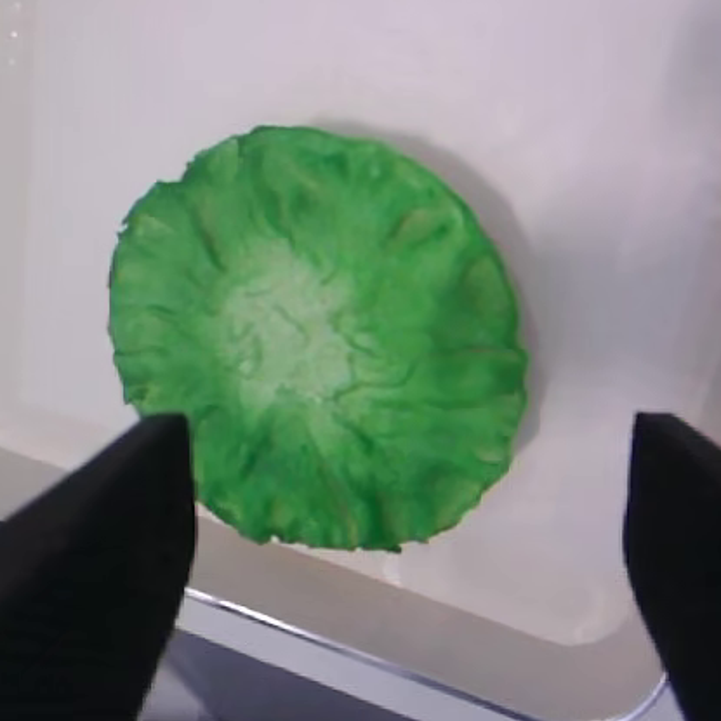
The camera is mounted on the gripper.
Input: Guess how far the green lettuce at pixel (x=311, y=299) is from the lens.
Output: 22.4 cm
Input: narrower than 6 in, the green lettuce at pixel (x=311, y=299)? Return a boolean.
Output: true
